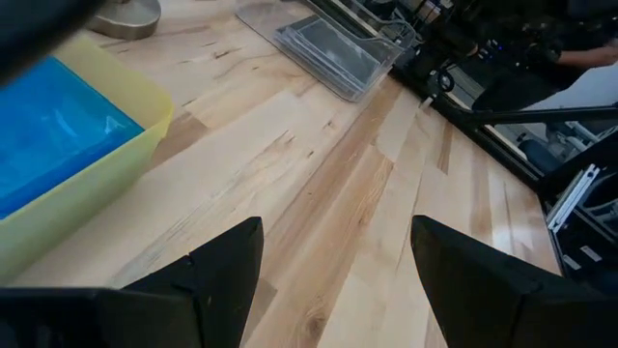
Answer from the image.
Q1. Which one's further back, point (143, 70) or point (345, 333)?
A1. Point (143, 70).

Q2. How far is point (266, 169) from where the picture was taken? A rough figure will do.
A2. About 30 centimeters.

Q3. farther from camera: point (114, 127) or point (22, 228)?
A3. Point (114, 127).

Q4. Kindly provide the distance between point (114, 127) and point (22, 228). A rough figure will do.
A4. About 8 centimeters.

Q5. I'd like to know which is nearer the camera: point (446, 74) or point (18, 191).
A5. Point (18, 191).

